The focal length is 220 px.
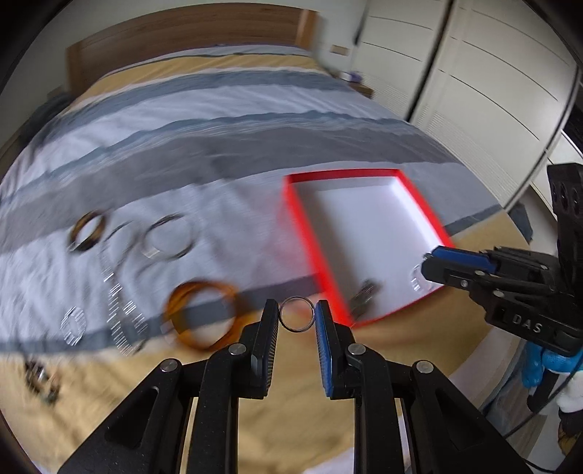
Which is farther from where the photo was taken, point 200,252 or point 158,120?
point 158,120

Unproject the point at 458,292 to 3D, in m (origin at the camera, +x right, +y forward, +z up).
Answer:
(0.239, 0.264, -0.065)

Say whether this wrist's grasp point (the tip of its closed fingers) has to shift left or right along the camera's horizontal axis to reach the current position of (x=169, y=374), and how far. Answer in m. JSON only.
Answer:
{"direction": "left", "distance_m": 0.043}

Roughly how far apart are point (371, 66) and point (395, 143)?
5.048ft

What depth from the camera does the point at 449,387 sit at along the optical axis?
0.168ft

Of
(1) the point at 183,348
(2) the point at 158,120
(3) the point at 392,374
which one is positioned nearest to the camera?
(3) the point at 392,374

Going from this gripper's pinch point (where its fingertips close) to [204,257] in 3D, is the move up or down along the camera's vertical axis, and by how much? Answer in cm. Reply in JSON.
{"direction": "up", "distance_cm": 2.4}

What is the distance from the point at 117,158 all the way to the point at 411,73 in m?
1.75

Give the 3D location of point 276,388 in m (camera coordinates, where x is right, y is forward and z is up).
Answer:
(-0.017, 0.165, -0.119)

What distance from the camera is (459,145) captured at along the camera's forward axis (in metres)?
1.01

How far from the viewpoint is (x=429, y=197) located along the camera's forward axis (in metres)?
0.38

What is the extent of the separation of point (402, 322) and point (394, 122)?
2.262ft

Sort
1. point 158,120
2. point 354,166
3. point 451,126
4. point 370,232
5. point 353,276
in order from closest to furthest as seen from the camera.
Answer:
point 353,276 → point 370,232 → point 354,166 → point 158,120 → point 451,126

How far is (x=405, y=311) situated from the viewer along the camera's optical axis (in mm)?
238

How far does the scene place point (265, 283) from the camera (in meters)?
0.23

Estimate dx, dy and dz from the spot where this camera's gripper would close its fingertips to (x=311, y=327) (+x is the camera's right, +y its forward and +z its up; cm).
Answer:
(1.4, 7.8, -4.2)

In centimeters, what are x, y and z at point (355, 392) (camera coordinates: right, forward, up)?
(2.1, 6.5, -5.0)

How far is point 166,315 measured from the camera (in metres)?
0.18

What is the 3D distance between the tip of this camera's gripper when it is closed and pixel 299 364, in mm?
86

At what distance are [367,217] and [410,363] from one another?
0.21 meters

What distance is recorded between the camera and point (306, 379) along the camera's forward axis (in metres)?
0.17

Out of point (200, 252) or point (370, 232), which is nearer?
point (200, 252)

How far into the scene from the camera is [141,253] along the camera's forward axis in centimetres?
21.9

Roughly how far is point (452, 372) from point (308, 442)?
0.19m

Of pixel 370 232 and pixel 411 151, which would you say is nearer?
pixel 370 232

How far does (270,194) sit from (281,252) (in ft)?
0.32

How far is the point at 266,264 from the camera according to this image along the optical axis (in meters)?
0.24
